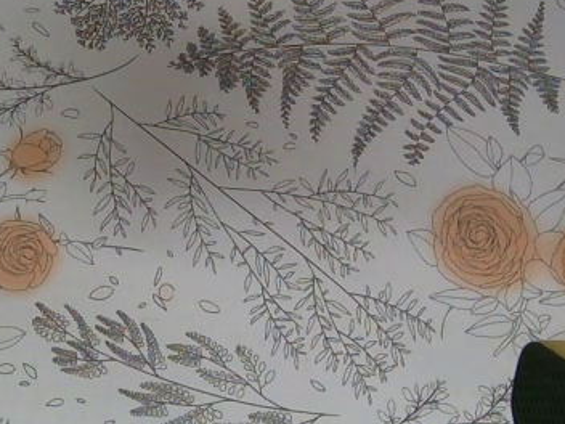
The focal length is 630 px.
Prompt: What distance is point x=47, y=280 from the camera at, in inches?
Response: The camera is 8.9 in from point x=47, y=280.

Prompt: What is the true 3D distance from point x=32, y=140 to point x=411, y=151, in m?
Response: About 0.149 m apart.

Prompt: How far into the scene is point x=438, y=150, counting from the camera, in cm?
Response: That's 25.4 cm.

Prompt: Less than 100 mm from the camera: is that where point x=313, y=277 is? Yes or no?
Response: No

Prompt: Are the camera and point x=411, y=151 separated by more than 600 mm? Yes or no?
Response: No

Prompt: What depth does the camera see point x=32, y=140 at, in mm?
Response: Maybe 234 mm.

